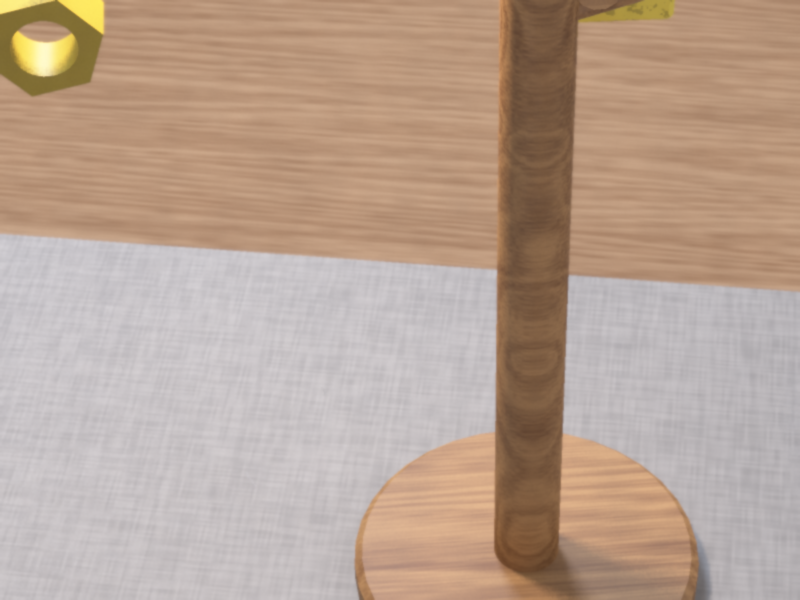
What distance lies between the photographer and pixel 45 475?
0.970 metres

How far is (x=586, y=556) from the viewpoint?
0.914 metres

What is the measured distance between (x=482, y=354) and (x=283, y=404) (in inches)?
3.45

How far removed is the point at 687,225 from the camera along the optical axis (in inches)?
89.82

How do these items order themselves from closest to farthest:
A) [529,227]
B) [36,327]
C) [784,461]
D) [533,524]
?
1. [529,227]
2. [533,524]
3. [784,461]
4. [36,327]

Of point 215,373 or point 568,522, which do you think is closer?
point 568,522

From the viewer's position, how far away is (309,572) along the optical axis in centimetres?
92.9

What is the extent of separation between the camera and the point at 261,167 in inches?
92.80

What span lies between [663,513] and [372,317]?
172 mm

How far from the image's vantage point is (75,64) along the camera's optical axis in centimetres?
72.9

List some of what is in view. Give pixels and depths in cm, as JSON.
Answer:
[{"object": "nut", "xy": [53, 58], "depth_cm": 73.7}]

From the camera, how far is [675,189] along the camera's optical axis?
2.320 metres

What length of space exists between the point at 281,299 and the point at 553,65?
1.050ft

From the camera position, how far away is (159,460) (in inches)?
38.38

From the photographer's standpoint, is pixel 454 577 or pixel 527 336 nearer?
pixel 527 336

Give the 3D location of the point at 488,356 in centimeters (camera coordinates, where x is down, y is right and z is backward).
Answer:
(2.4, 3.7, -101.5)

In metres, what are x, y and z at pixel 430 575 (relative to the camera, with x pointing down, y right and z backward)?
(0.104, 0.011, -0.909)

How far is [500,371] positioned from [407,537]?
10.6cm
